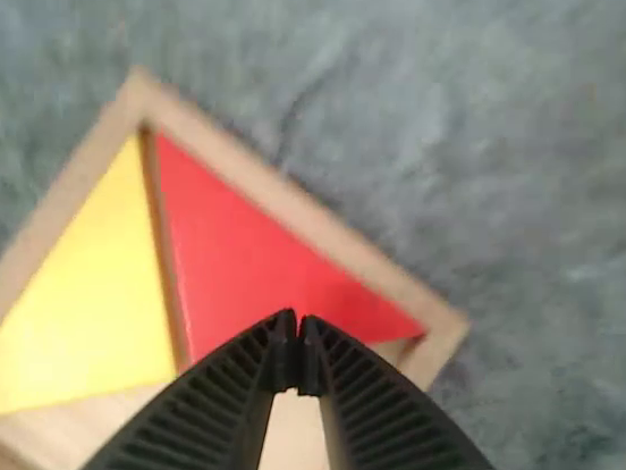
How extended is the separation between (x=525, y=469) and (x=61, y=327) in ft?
0.479

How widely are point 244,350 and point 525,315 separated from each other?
0.316 feet

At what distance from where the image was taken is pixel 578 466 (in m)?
0.162

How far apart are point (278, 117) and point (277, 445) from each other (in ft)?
0.326

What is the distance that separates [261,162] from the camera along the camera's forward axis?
0.148m

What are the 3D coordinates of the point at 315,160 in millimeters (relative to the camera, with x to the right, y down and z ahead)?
(1, -23, 157)

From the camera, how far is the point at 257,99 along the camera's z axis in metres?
0.156

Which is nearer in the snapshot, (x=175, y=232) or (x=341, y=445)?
(x=341, y=445)

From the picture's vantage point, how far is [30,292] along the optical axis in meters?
0.146

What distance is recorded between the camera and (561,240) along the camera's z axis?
0.161 metres

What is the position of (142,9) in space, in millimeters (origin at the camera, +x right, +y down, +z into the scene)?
(-50, -66, 154)

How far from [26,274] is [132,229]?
0.105ft

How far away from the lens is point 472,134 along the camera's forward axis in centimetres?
15.9

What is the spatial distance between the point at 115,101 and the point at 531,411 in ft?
0.510

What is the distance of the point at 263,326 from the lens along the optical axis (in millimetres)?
115

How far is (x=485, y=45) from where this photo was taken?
0.159m

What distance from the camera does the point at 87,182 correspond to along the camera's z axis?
0.145 metres

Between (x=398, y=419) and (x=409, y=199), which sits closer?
(x=398, y=419)

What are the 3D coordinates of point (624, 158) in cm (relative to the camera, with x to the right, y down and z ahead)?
(9.7, -2.4, 16.1)

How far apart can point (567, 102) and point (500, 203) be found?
1.47 inches

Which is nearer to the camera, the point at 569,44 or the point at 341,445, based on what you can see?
the point at 341,445
